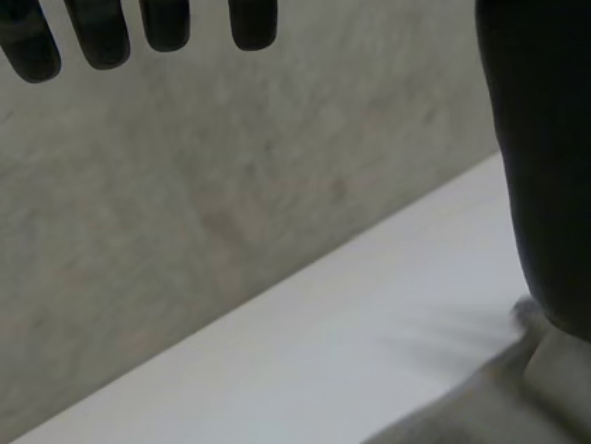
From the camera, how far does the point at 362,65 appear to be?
2.649 feet

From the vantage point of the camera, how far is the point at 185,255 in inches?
26.71

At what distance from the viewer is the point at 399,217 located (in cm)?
81.2

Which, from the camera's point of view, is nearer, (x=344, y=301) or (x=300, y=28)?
(x=344, y=301)

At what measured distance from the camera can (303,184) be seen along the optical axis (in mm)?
760

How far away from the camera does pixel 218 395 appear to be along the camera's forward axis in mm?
516

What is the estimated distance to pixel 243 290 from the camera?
717mm

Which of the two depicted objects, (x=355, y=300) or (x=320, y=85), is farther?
(x=320, y=85)

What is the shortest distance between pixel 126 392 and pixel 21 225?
0.214 metres

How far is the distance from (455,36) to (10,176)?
0.692 metres

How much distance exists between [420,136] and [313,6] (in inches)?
10.03

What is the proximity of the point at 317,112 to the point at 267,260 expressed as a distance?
216 mm

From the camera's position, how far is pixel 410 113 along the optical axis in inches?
33.56

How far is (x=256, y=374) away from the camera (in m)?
0.529

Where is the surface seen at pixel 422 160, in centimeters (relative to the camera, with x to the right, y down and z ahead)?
(19.4, -9.5, 86.4)

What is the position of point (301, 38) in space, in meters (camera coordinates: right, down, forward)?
(0.008, -0.250, 0.757)

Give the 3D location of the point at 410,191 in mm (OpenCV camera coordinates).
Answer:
(174, -46, 852)

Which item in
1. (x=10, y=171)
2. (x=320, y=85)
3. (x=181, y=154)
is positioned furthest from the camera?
(x=320, y=85)

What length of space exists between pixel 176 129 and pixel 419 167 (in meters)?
0.386

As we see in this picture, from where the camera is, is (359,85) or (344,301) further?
(359,85)

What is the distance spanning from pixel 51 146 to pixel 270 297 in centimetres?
31.4

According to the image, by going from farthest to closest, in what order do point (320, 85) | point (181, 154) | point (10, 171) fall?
point (320, 85) → point (181, 154) → point (10, 171)

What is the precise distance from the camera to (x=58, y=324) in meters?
0.606
